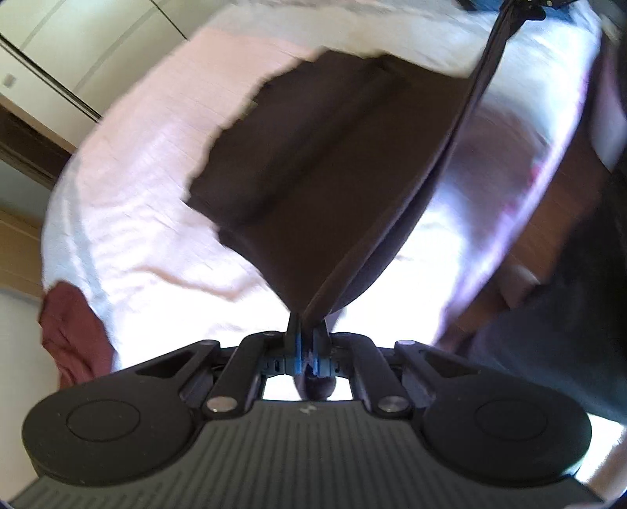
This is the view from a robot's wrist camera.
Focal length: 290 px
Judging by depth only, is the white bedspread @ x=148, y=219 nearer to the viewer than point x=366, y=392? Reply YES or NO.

NO

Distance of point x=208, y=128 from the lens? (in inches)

~25.7 in

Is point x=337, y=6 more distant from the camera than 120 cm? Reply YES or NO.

NO

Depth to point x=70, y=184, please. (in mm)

~981 mm

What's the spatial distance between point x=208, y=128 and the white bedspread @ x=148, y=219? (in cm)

~27.2 cm

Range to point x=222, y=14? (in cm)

~100.8 cm

